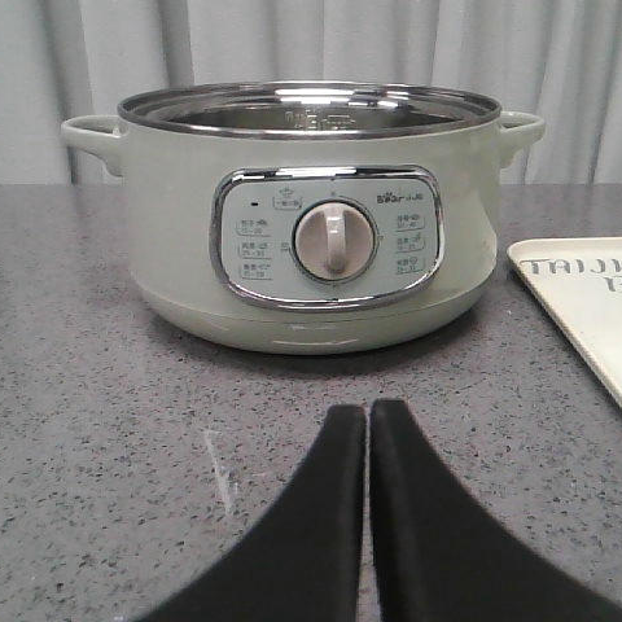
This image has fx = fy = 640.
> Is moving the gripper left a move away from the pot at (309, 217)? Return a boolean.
False
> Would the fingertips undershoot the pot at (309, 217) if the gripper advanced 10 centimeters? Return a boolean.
True
